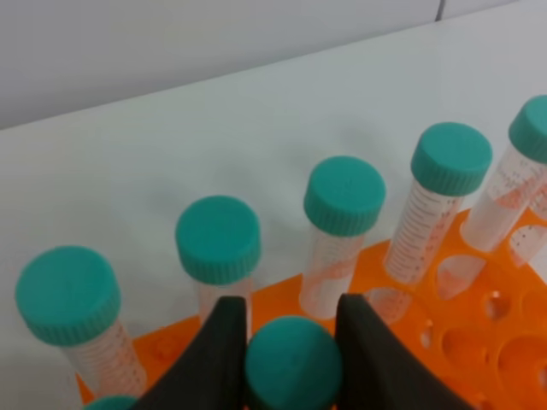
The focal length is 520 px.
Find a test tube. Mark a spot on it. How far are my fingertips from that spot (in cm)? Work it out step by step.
Where the fingertips would meet: pixel (292, 334), depth ≈ 12.4 cm
Test tube: pixel (293, 364), depth ≈ 10.6 cm
Ahead = object depth − fingertip depth = 10.6 − 12.4 = -1.8 cm
Right of the fingertips ≈ 0.0 cm
Down from the fingertips ≈ 0.2 cm
Total distance = √(ahead² + right² + down²) = √((-1.8)² + 0.0² + 0.2²) = 1.8 cm
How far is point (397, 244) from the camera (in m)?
0.184
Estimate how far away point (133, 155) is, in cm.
30.0
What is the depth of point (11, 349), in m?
0.227
